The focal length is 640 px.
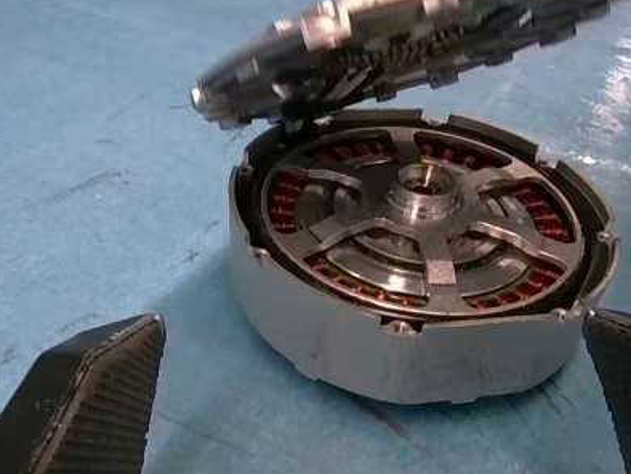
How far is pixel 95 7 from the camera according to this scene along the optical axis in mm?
337

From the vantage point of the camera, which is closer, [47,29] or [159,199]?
[159,199]

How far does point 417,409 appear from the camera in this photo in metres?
0.140

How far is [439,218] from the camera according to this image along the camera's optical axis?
0.480 feet

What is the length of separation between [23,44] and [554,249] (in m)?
0.256

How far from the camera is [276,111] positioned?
0.433ft

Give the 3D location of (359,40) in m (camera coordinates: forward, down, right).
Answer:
(0.106, -0.032, 0.007)

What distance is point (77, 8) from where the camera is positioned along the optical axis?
1.092ft

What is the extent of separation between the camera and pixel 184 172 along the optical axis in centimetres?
21.4

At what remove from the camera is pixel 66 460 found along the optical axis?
6.7 centimetres

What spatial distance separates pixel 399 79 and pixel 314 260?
0.044 metres

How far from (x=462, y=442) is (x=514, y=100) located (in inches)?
7.59

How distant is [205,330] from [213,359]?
0.033 feet

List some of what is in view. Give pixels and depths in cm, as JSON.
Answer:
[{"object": "lid", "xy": [428, 21], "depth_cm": 10.6}]

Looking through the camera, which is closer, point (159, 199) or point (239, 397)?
point (239, 397)

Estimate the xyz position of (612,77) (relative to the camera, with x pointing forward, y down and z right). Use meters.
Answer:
(0.316, -0.079, 0.148)

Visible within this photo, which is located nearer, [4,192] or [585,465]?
[585,465]

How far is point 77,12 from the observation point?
1.078ft
